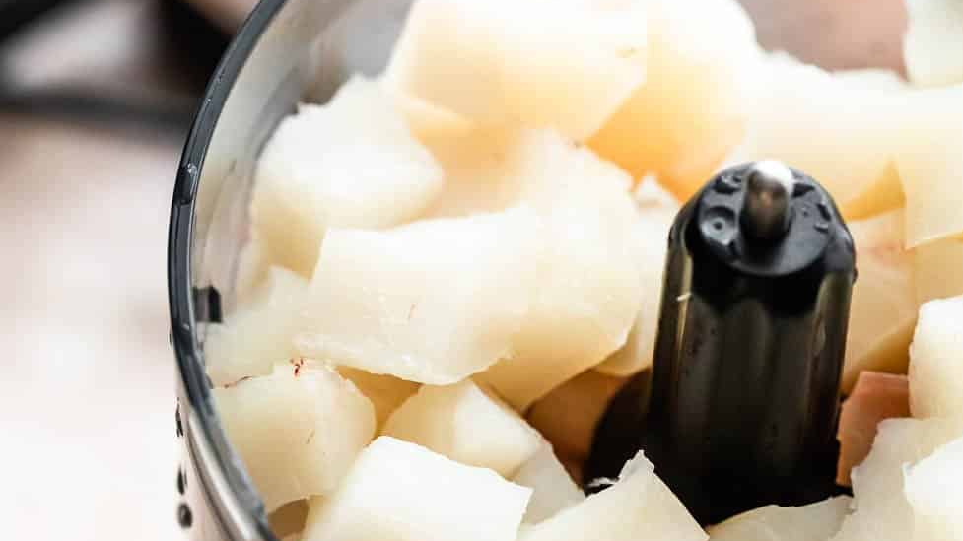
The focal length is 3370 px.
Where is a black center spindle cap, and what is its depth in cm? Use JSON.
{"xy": [743, 347], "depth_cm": 41.9}
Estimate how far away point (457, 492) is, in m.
0.402
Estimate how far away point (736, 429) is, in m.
0.431
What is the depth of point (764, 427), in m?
0.430
